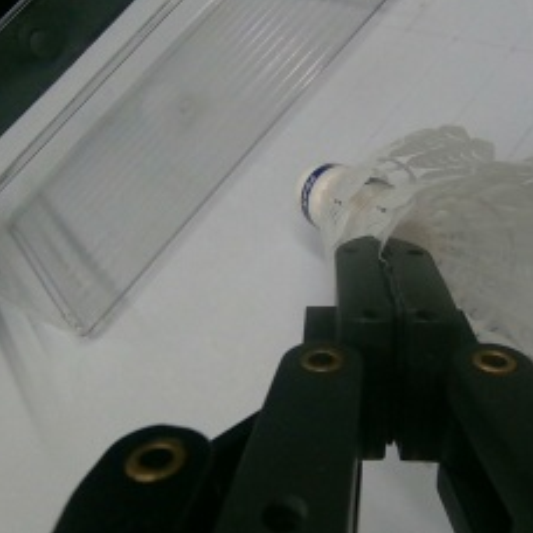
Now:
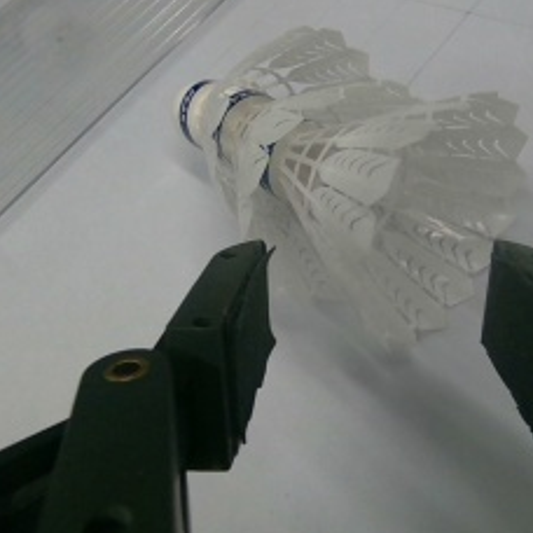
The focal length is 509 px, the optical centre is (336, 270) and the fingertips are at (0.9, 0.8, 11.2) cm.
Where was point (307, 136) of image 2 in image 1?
[419, 216]
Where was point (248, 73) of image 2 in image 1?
[370, 162]
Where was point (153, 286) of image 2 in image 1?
[270, 355]
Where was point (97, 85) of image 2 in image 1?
[215, 152]
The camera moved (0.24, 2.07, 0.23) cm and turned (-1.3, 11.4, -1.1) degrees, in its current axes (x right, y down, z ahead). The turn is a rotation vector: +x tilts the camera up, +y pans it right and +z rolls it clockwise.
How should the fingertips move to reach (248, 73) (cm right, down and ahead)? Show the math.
Same point in image 1: (370, 162)
Lens distortion: small
With the camera's turn undone = (370, 162) rotated by (1.3, -11.4, 1.1) degrees = (270, 149)
Parallax in y = 149 - 73 = 76 px
Pixels from centre = 149 - 270 = -121 px
Depth = (focal length * move down - pixels from centre * move ahead) / parallax = (509 * 2.07 - (-121) * 0.23) / 76 = (1053.63 - (-27.83)) / 76 = 1081.46 / 76 = 14.2 cm
Right of the camera = (x - centre x) * depth / focal length = (248 - 336) * 14.2 / 509 = -2.5 cm
Down from the camera = (y - centre y) * depth / focal length = (73 - 270) * 14.2 / 509 = -5.5 cm
Offset = (right, down, depth) - fingertips = (-2.5, -5.5, 14.2) - (0.9, 0.8, 11.2) = (-3.4, -6.3, 3.0) cm
Is that point where the fingertips would close? no
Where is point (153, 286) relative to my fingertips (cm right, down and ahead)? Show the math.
Same point in image 1: (270, 355)
Lens distortion: small
With the camera's turn undone = (270, 355) rotated by (1.3, -11.4, 1.1) degrees = (162, 345)
Parallax in y = 345 - 286 = 59 px
Pixels from centre = 345 - 270 = 75 px
Depth = (focal length * move down - pixels from centre * move ahead) / parallax = (509 * 2.07 - 75 * 0.23) / 59 = (1053.63 - 17.25) / 59 = 1036.38 / 59 = 17.6 cm
Right of the camera = (x - centre x) * depth / focal length = (153 - 336) * 17.6 / 509 = -6.3 cm
Down from the camera = (y - centre y) * depth / focal length = (286 - 270) * 17.6 / 509 = 0.6 cm
Offset = (right, down, depth) - fingertips = (-6.3, 0.6, 17.6) - (0.9, 0.8, 11.2) = (-7.2, -0.2, 6.4) cm
Is that point where the fingertips would close? no
